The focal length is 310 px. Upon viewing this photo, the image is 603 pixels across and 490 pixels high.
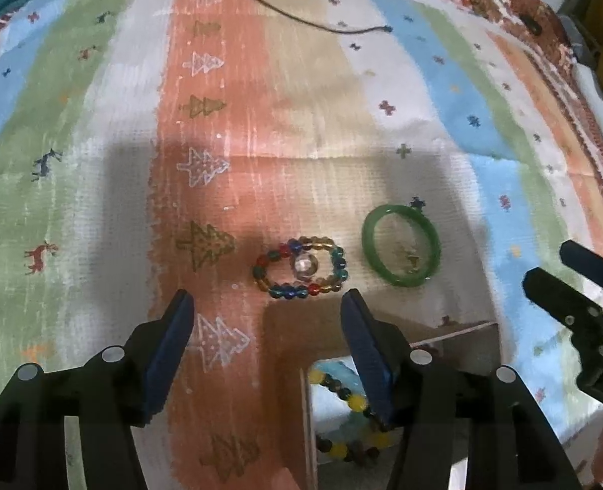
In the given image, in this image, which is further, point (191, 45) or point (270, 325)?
point (191, 45)

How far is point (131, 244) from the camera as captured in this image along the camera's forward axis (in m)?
0.194

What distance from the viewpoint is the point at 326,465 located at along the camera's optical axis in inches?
6.89

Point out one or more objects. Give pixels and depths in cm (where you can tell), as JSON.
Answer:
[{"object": "black cable", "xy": [302, 21]}, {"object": "yellow-and-dark bead bracelet", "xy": [344, 416]}, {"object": "striped cloth", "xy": [210, 114], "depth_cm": 24.5}, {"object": "multicoloured bead bracelet", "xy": [300, 266]}, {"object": "square tin box", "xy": [308, 442], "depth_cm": 13.2}, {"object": "green bangle", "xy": [401, 245]}]

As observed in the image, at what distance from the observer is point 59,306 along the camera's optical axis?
0.166 m

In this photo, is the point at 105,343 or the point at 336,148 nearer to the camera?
the point at 105,343

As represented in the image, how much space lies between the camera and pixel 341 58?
0.314 meters

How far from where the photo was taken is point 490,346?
178mm

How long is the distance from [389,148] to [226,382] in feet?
0.807

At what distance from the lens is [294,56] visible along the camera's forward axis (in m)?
0.297

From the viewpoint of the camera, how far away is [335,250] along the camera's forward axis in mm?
237

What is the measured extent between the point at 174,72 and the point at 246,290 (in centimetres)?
22.1

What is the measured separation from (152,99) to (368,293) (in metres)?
0.250

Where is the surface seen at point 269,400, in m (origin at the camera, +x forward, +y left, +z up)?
(0.187, 0.019, -0.103)

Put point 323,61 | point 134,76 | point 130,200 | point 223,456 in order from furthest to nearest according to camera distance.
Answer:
point 323,61 > point 134,76 > point 130,200 > point 223,456

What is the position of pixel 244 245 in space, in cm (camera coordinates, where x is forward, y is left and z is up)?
(21.8, 4.1, -0.1)

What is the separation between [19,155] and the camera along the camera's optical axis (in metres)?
0.184

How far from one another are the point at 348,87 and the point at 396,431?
32.5cm
